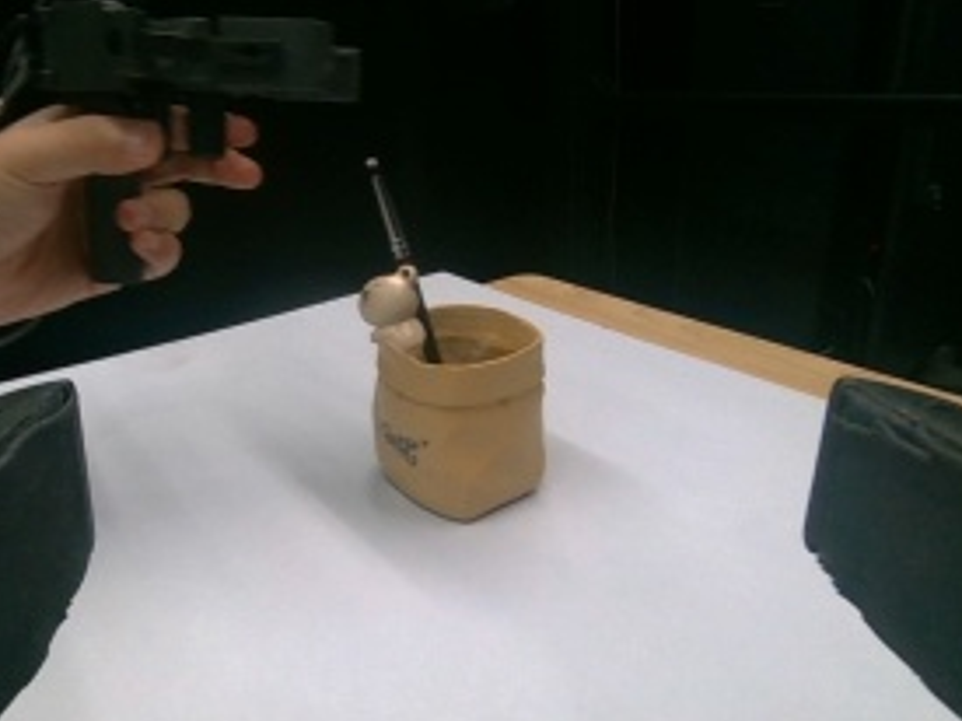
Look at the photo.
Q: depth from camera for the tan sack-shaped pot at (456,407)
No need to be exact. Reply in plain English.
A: Measured from the camera, the tan sack-shaped pot at (456,407) is 32 centimeters away.
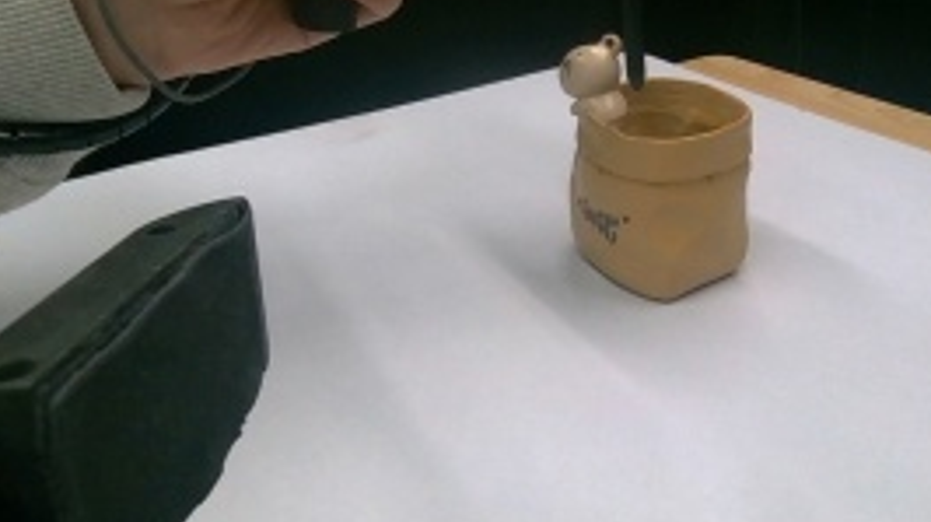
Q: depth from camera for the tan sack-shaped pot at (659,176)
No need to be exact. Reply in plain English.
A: Measured from the camera, the tan sack-shaped pot at (659,176) is 31 centimeters away.
